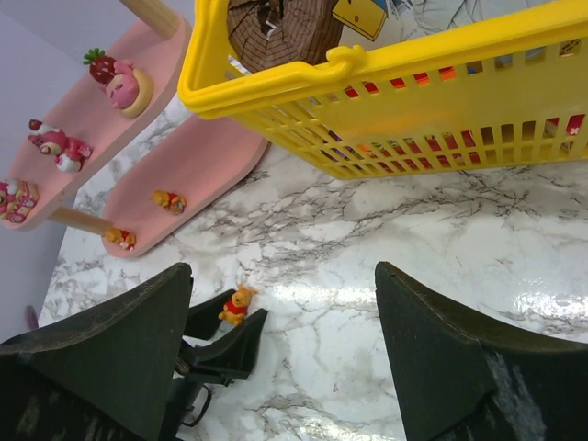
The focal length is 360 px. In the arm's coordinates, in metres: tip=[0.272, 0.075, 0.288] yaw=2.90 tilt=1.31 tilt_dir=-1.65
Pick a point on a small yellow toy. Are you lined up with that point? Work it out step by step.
Small yellow toy: at (175, 202)
Spot straight below the gripper: (426, 329)
Error right in the picture ≈ -0.336 m
Error up in the picture ≈ 0.205 m
Picture right, in the arm's axes = (cos(yaw), sin(yaw)) = (cos(2.90), sin(2.90)) = (-0.971, 0.239)
Picture up, in the arm's axes = (-sin(yaw), cos(yaw)) = (-0.239, -0.971)
Move = error right × picture right + error up × picture up = -0.336 × (-0.971, 0.239) + 0.205 × (-0.239, -0.971) = (0.277, -0.279) m
New position = tip + move = (0.272, 0.075) + (0.277, -0.279) = (0.549, -0.204) m
Length of the move = √(0.277² + (-0.279)²) = 0.393 m
Lined up (within 0.02 m)? 0.393 ≥ 0.02, so no
